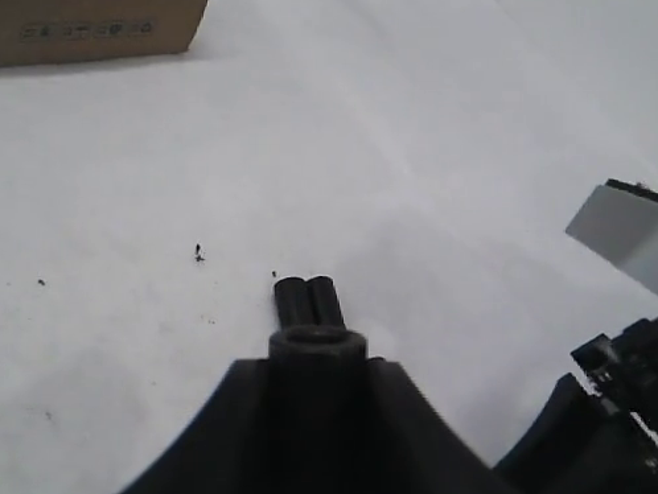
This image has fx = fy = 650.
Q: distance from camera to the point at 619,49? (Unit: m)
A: 0.693
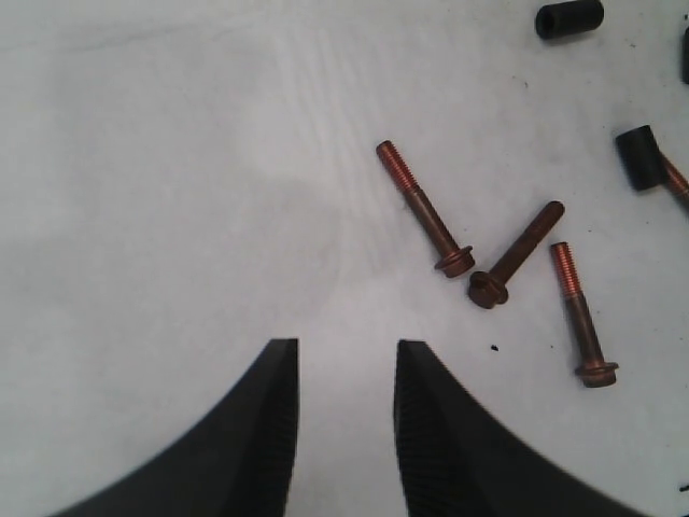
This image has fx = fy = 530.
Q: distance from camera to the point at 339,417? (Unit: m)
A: 0.232
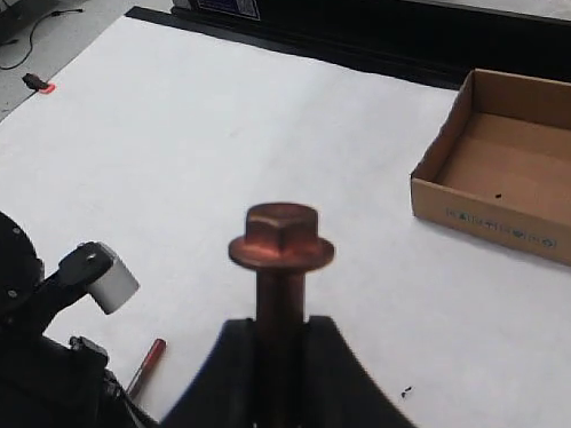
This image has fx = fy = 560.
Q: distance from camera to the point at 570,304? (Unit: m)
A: 0.428
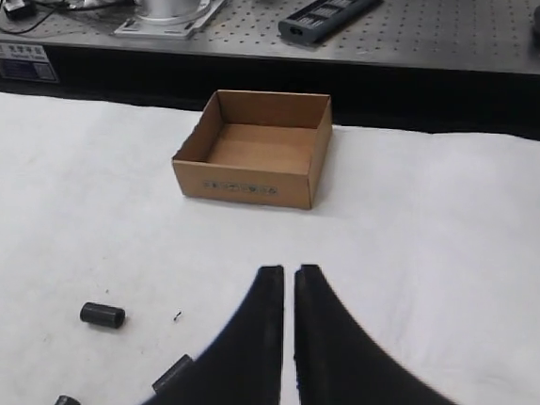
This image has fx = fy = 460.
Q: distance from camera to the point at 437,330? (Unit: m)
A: 0.378
